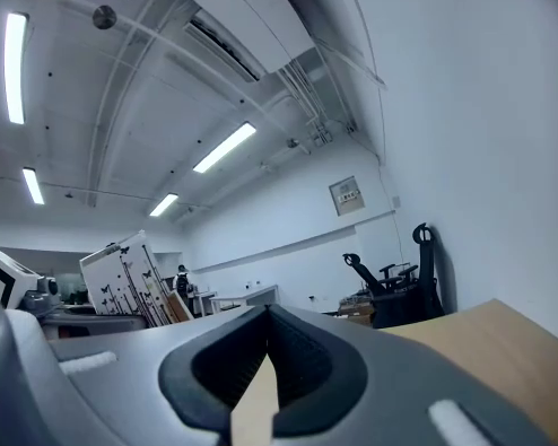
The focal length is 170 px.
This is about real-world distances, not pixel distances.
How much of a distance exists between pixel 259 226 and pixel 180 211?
2.664 metres

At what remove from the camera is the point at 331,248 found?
274.1 cm

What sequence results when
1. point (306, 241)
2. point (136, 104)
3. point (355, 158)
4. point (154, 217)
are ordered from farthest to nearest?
point (154, 217)
point (306, 241)
point (355, 158)
point (136, 104)

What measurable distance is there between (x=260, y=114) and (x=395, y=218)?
7.850 feet

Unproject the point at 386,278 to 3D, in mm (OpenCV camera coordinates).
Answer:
(1425, 729, 1998)

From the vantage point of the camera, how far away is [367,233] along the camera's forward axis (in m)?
2.389

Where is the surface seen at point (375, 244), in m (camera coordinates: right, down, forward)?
(1.415, 0.315, 2.315)

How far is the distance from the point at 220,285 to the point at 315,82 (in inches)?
178.33

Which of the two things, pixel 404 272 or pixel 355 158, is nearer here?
pixel 404 272

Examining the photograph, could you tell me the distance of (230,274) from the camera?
153.72 inches

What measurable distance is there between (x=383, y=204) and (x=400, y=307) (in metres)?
1.690

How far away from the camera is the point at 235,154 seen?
114.93 inches

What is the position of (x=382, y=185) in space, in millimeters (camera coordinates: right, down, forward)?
(1523, -544, 2278)

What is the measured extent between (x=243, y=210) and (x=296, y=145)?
1.882 meters

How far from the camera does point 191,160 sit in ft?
9.057

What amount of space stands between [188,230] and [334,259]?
14.234 feet

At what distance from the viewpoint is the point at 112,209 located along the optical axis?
3.246 metres

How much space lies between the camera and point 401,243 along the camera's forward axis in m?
2.090

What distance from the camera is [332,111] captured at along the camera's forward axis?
2.275 metres

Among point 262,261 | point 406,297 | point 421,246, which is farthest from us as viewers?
point 262,261

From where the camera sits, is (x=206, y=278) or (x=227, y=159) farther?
(x=206, y=278)

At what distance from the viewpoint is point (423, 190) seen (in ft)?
3.426

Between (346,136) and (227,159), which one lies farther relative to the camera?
(227,159)
